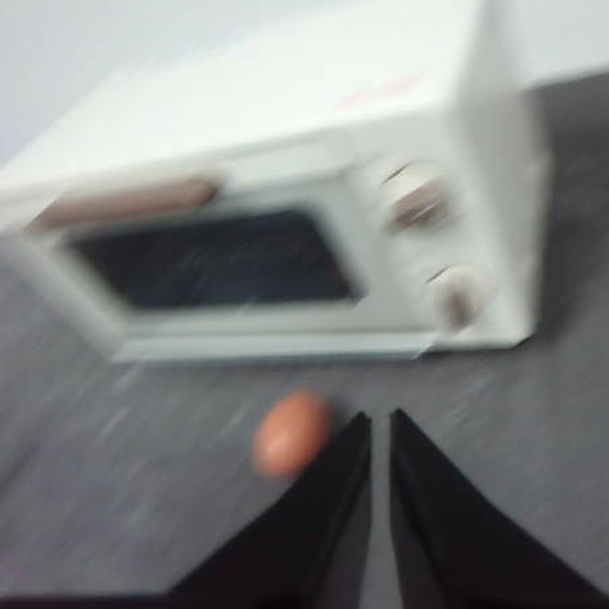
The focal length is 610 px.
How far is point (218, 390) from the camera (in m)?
0.498
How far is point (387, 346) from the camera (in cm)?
42.8
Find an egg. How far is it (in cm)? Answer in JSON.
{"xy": [294, 434], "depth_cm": 38.9}
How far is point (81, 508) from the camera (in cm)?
45.1
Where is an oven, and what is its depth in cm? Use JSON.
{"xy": [341, 111], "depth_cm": 31.3}
